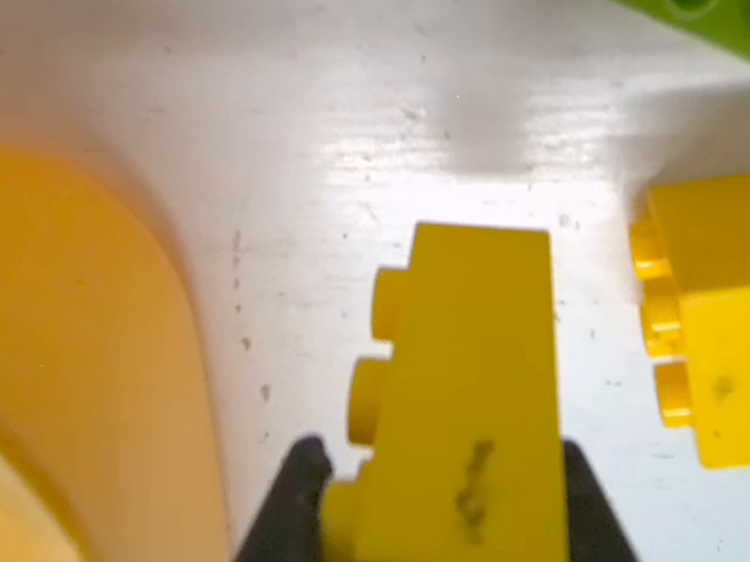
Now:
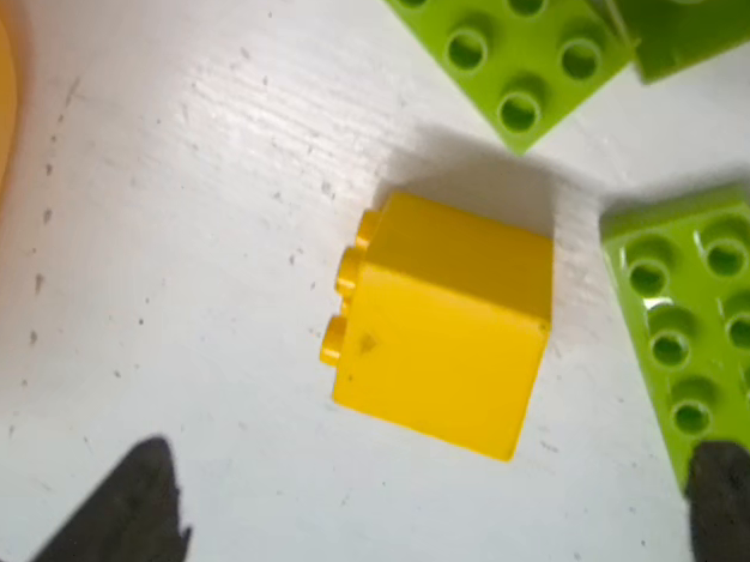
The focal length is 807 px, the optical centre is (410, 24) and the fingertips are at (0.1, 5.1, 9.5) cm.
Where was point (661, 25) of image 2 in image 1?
out of view
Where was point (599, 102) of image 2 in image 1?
out of view
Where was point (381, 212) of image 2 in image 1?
[652, 221]
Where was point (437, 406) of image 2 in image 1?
out of view
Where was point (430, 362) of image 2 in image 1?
out of view
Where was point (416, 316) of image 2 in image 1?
out of view
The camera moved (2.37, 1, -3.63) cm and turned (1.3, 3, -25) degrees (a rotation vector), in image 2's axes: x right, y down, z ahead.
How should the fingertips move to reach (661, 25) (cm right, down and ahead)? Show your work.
In image 1: out of view, so can't triangulate
Estimated depth ≈ 15.2 cm
Right of the camera = (x − centre x) × depth ÷ focal length = (661 − 410) × 15.2 ÷ 807 = 4.7 cm
Down from the camera = (y − centre y) × depth ÷ focal length = (25 − 24) × 15.2 ÷ 807 = 0.0 cm
Offset = (right, down, depth) − fingertips = (4.7, 0.0, 15.2) − (0.1, 5.1, 9.5) = (4.6, -5.1, 5.7) cm
If I closed now, would that point be between the fingertips? no
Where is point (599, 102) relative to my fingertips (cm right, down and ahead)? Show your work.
In image 1: out of view, so can't triangulate
Estimated depth ≈ 17.7 cm
Right of the camera = (x − centre x) × depth ÷ focal length = (599 − 410) × 17.7 ÷ 807 = 4.1 cm
Down from the camera = (y − centre y) × depth ÷ focal length = (102 − 24) × 17.7 ÷ 807 = 1.7 cm
Offset = (right, down, depth) − fingertips = (4.1, 1.7, 17.7) − (0.1, 5.1, 9.5) = (4.0, -3.4, 8.2) cm
If I closed now, would that point be between the fingertips? no
